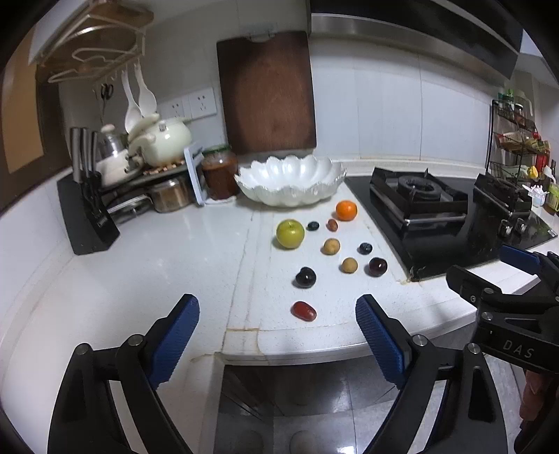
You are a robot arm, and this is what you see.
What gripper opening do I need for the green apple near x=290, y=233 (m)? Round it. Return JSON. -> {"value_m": 0.05}
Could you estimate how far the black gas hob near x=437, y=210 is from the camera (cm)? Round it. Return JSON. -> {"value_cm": 36}
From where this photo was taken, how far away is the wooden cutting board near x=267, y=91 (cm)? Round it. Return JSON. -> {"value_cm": 52}
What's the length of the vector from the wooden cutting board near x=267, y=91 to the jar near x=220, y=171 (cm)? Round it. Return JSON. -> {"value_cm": 28}
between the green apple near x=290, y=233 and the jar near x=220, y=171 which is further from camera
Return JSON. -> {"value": "jar"}
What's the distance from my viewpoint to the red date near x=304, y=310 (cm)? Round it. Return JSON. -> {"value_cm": 25}
